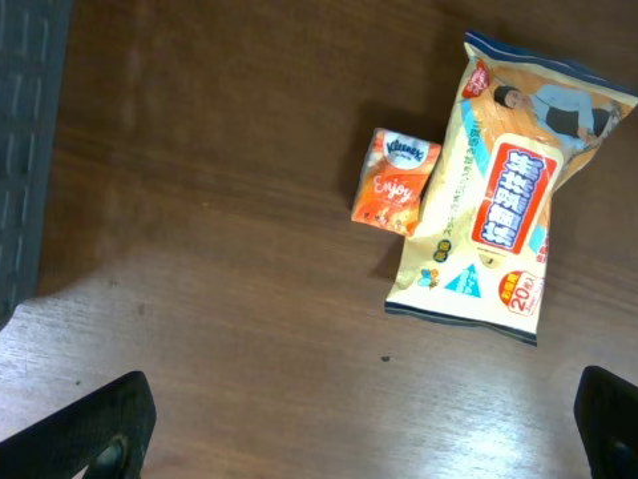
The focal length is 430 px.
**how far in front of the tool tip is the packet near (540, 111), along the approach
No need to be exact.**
Still 0.24 metres.

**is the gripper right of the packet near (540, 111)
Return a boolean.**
False

